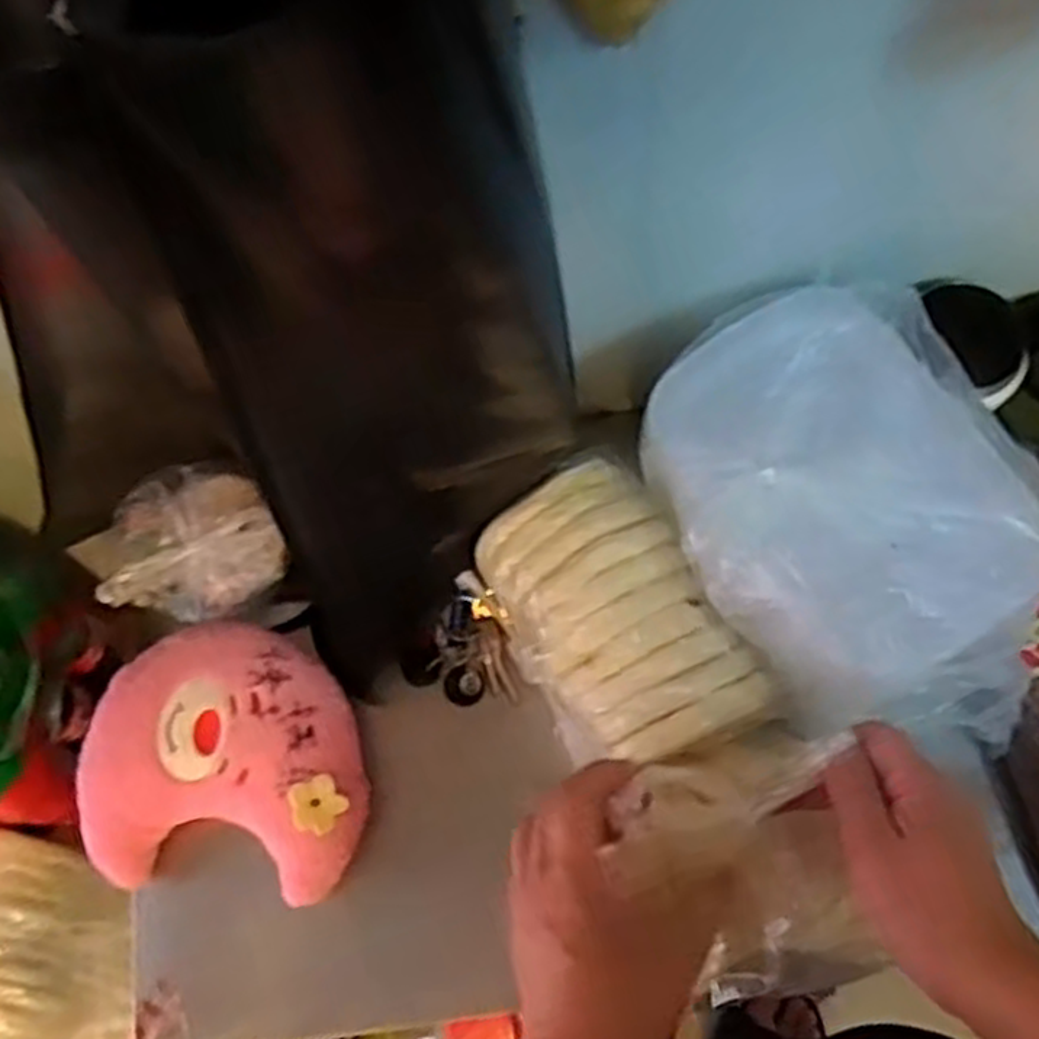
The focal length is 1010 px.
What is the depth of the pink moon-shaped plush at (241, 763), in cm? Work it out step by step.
Endpoints: (75, 778), (369, 778)
True size ≈ 18.6 cm
Size in pixels = 369 - 75 = 294 px
Distance from the camera = focal length * true size / size in pixels = 1010 * 18.6 / 294 = 63.9 cm
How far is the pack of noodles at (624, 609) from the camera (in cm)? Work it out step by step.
Endpoints: (529, 493), (693, 746)
True size ≈ 18.0 cm
Size in pixels = sqrt((693 - 529)^2 + (746 - 493)^2) = 302 px
Distance from the camera = focal length * true size / size in pixels = 1010 * 18.0 / 302 = 60.2 cm
